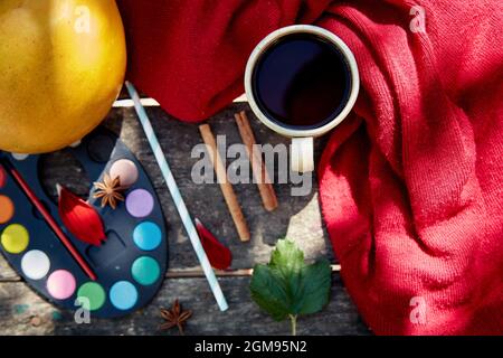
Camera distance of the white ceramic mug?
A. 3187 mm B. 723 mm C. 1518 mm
B
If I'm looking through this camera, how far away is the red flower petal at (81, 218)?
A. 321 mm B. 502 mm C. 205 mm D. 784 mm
D
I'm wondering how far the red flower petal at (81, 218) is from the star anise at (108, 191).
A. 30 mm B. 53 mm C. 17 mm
A
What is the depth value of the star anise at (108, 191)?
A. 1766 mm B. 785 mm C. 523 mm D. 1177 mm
B
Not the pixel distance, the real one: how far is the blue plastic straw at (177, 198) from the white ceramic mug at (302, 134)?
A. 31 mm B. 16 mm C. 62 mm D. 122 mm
D
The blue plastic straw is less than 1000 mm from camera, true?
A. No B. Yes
B
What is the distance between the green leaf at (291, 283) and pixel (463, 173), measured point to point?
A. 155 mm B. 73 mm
A
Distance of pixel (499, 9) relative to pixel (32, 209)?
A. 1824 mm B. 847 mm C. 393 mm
C
